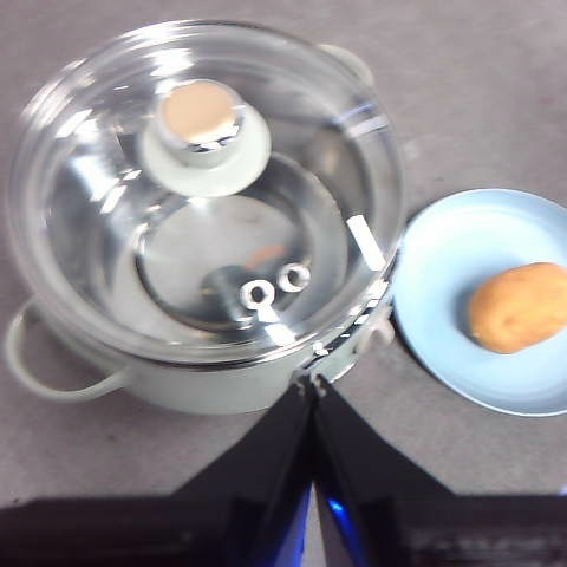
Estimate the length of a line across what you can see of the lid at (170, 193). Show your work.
Actual span ≈ 24.1 cm
Opposite edges: (8, 193), (402, 193)
Span in pixels = 402 − 8 = 394 px
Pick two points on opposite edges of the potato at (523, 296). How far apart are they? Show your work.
Actual span ≈ 5.9 cm
Opposite edges: (512, 268), (541, 340)
Span in pixels = √((541 − 512)² + (340 − 268)²) = 78 px
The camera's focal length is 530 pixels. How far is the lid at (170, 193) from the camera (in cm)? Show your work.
Distance = focal length × actual span ÷ span in pixels = 530 × 24.1 ÷ 394 = 32.4 cm
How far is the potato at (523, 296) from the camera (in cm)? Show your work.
Distance = focal length × actual span ÷ span in pixels = 530 × 5.9 ÷ 78 = 40.1 cm
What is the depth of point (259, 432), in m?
0.10
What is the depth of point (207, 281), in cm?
41.8
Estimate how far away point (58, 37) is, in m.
0.54
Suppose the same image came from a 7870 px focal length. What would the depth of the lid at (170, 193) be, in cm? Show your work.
Distance = focal length × actual span ÷ span in pixels = 7870 × 24.1 ÷ 394 = 481.4 cm
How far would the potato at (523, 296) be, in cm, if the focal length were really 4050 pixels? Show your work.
Distance = focal length × actual span ÷ span in pixels = 4050 × 5.9 ÷ 78 = 306.3 cm
